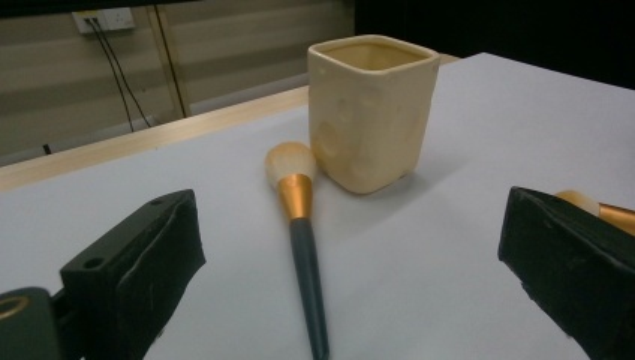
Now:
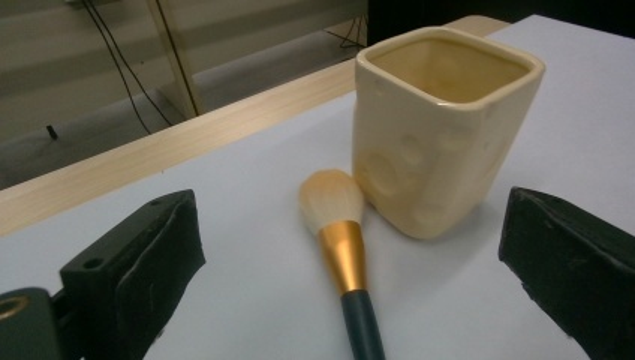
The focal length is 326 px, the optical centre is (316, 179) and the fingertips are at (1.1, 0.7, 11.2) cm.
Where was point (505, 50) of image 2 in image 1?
[414, 47]
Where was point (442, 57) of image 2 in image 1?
[378, 57]
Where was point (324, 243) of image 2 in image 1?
[280, 191]
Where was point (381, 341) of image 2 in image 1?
[317, 254]
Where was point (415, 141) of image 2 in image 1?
[346, 103]
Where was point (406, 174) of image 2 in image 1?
[343, 132]
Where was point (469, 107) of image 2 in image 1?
[378, 73]
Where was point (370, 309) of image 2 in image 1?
[310, 229]
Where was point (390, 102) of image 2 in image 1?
[329, 76]
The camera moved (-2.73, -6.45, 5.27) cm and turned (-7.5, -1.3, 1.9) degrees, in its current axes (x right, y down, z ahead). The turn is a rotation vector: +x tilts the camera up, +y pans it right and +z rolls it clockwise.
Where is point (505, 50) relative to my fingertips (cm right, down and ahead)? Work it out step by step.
In image 1: (414, 47)
Lens distortion: small
Without the rotation = (414, 47) rotated by (7.5, 1.3, -1.9) degrees = (423, -11)
Parallax in x = 423 - 505 = -82 px
Pixels from centre = 423 - 316 = 107 px
Depth = (focal length * move right - pixels from centre * move ahead) / parallax = (326 * (-2.73) - 107 * 5.27) / (-82) = (-889.98 - 563.89) / (-82) = -1453.87 / (-82) = 17.7 cm
Right of the camera ≈ 10.4 cm
Down from the camera ≈ -7.1 cm
Offset = (right, down, depth) - fingertips = (10.4, -7.1, 17.7) - (1.1, 0.7, 11.2) = (9.3, -7.8, 6.5) cm
Between the fingers? no
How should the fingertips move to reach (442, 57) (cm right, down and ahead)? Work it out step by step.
In image 1: (378, 57)
Lens distortion: small
Without the rotation = (378, 57) rotated by (7.5, 1.3, -1.9) degrees = (385, 3)
Parallax in x = 385 - 442 = -57 px
Pixels from centre = 385 - 316 = 69 px
Depth = (focal length * move right - pixels from centre * move ahead) / parallax = (326 * (-2.73) - 69 * 5.27) / (-57) = (-889.98 - 363.63) / (-57) = -1253.61 / (-57) = 22.0 cm
Right of the camera ≈ 8.6 cm
Down from the camera ≈ -8.3 cm
Offset = (right, down, depth) - fingertips = (8.6, -8.3, 22.0) - (1.1, 0.7, 11.2) = (7.5, -9.0, 10.8) cm
Between the fingers? no
